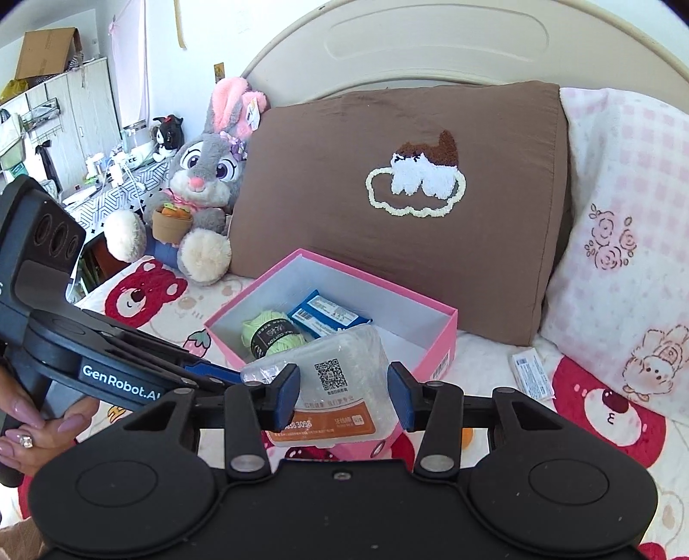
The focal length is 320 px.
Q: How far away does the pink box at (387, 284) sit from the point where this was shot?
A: 16.1 inches
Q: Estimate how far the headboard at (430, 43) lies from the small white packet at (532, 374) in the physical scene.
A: 19.5 inches
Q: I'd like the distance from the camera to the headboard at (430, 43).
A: 13.9 inches
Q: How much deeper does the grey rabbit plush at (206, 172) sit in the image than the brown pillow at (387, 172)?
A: 7.7 inches
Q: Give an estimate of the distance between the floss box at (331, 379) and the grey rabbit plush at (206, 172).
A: 24.9 inches
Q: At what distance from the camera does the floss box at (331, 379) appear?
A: 5.2 inches
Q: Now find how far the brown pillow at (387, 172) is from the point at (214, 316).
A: 12.4 inches
